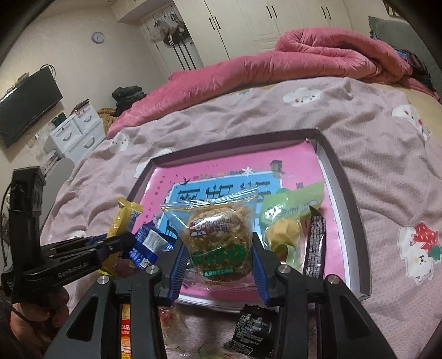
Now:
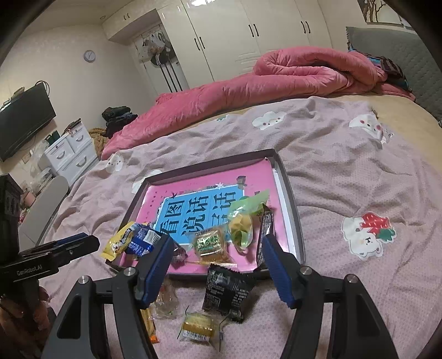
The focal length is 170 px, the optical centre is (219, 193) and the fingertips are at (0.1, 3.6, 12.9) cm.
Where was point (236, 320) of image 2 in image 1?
out of view
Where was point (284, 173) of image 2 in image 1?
[335, 160]
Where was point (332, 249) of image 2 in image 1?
[390, 271]
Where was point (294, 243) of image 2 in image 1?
[348, 261]
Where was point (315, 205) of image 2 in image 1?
[373, 208]
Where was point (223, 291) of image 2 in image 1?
[260, 341]
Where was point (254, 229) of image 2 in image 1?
[300, 240]
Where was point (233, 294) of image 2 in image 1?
[272, 344]
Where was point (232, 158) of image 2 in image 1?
[262, 136]
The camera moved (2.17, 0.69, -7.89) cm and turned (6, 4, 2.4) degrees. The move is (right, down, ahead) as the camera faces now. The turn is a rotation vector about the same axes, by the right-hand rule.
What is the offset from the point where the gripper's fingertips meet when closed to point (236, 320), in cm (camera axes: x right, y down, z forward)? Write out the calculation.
Match in image 1: out of view, so can't triangulate
Depth by eye ≈ 15.1 cm
Right of the camera ≈ 2.0 cm
Down from the camera ≈ 14.4 cm
From the fingertips = (right, down, depth) - fingertips = (2.0, 14.4, 15.1) - (0.1, 3.6, 12.9) = (1.9, 10.8, 2.2) cm
Between the fingers? no
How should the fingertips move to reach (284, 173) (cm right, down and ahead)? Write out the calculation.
Match in image 1: (335, 160)
Lens distortion: too large to triangulate
Depth by eye ≈ 25.3 cm
Right of the camera ≈ 10.3 cm
Down from the camera ≈ -3.2 cm
From the fingertips = (right, down, depth) - fingertips = (10.3, -3.2, 25.3) - (0.1, 3.6, 12.9) = (10.2, -6.8, 12.4) cm
Between the fingers? no
